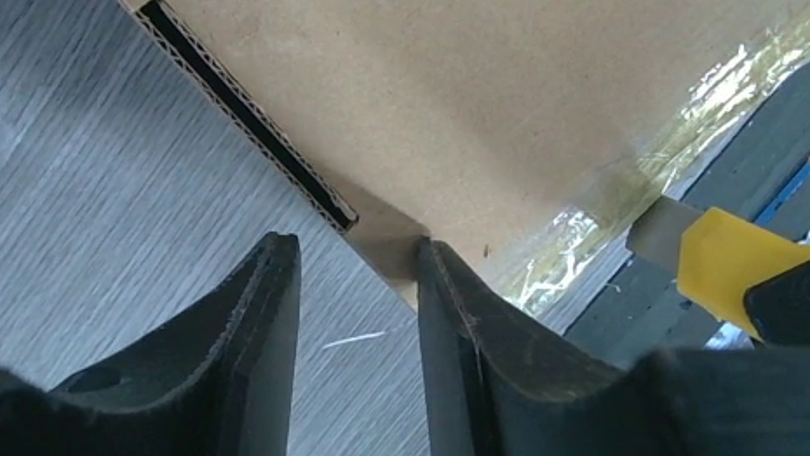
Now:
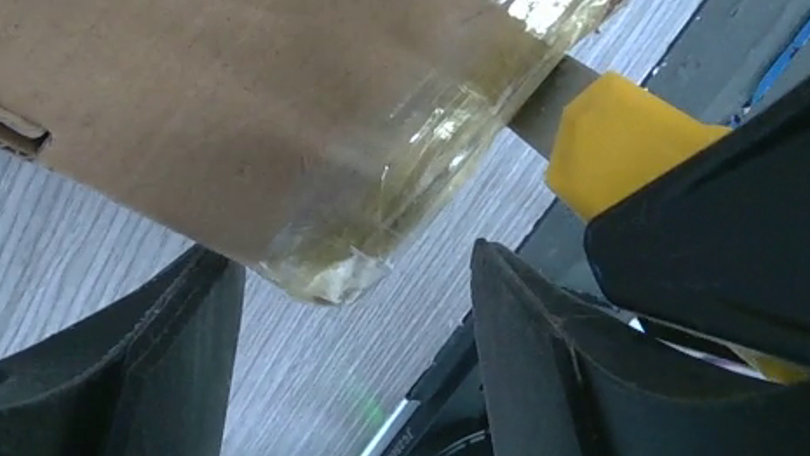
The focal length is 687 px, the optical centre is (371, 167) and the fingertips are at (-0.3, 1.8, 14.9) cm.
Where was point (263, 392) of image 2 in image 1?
out of view
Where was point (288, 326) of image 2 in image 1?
[364, 397]
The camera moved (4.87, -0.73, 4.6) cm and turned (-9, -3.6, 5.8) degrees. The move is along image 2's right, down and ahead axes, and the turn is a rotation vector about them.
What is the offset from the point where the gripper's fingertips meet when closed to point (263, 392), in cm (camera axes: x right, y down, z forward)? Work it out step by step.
Same point in image 1: out of view, so can't triangulate
Estimated depth ≈ 24.0 cm
Right of the camera = (x - centre x) × depth / focal length = (263 - 371) × 24.0 / 687 = -3.8 cm
Down from the camera = (y - centre y) × depth / focal length = (392 - 167) × 24.0 / 687 = 7.9 cm
From the fingertips = (right, down, depth) - fingertips = (-3.8, 7.9, 24.0) - (-0.3, 1.8, 14.9) = (-3.5, 6.1, 9.1) cm
Between the fingers? no
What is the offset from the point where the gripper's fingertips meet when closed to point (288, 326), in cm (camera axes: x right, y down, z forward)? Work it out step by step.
Same point in image 1: (364, 397)
Lens distortion: small
With the camera's turn undone = (364, 397) rotated by (9, 3.6, -5.8) degrees = (424, 280)
Shift in x = 424 - 288 = 136 px
Pixels from centre = 424 - 371 = 53 px
Depth = (focal length × move right - pixels from centre × move ahead) / shift = (687 × 4.87 - 53 × 4.6) / 136 = (3345.69 - 243.8) / 136 = 3101.89 / 136 = 22.8 cm
Right of the camera = (x - centre x) × depth / focal length = (288 - 371) × 22.8 / 687 = -2.8 cm
Down from the camera = (y - centre y) × depth / focal length = (326 - 167) × 22.8 / 687 = 5.3 cm
From the fingertips = (right, down, depth) - fingertips = (-2.8, 5.3, 22.8) - (-0.3, 1.8, 14.9) = (-2.5, 3.5, 7.9) cm
Between the fingers? no
